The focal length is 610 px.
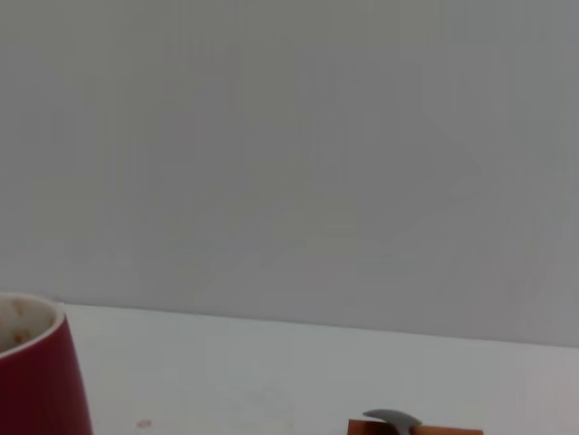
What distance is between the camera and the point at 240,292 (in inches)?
18.04

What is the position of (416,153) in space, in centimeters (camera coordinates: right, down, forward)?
(8.5, -4.3, 41.1)

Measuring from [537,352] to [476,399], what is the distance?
0.089 metres

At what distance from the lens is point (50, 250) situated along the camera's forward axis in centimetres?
47.9

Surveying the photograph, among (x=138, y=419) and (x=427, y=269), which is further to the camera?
(x=427, y=269)

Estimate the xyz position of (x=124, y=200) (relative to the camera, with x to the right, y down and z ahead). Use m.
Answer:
(-0.121, -0.013, 0.457)

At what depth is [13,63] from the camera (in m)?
0.447

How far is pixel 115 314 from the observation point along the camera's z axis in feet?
1.536

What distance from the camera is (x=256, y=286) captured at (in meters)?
0.455

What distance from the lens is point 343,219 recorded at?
1.413ft

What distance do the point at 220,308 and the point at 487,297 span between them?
0.635 feet

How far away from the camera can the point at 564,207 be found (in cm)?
40.3

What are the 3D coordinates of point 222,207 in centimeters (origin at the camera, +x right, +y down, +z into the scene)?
(-4.8, -0.7, 44.5)

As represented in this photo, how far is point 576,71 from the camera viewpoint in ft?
1.254

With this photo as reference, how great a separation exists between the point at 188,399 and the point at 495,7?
0.968 ft

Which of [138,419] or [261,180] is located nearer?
[138,419]

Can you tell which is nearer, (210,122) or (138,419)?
(138,419)

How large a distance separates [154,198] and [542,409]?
0.290 metres

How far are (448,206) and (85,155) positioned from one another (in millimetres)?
261

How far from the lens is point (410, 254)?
42.8 centimetres

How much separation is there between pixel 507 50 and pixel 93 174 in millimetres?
297
